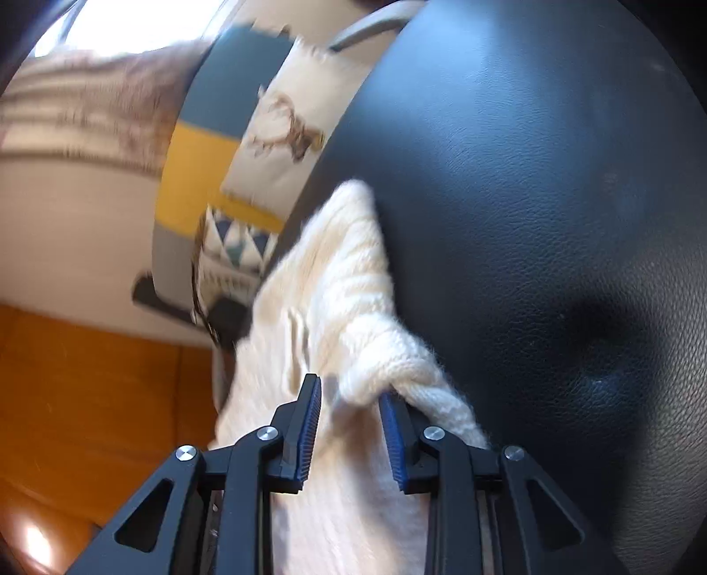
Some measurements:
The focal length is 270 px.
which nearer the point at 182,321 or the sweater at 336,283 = sweater at 336,283
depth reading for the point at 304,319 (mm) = 195
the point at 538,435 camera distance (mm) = 66
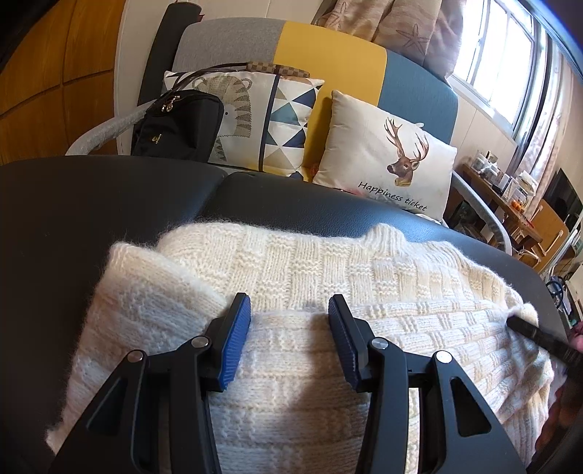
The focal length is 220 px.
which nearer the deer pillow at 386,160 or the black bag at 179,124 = black bag
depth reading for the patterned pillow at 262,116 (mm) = 545
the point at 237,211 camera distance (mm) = 207
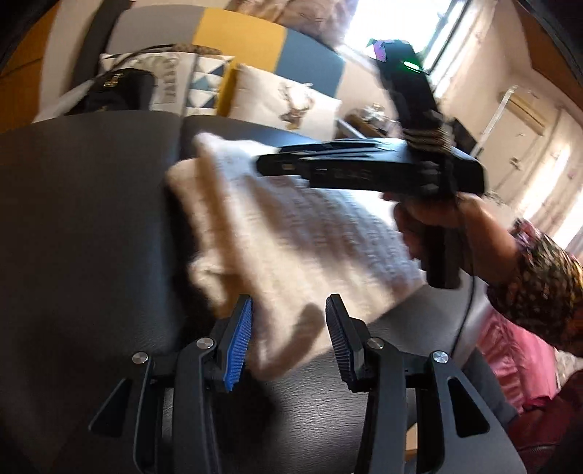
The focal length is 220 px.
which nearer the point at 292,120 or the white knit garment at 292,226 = white knit garment at 292,226
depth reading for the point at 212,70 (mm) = 583
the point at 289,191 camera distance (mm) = 204
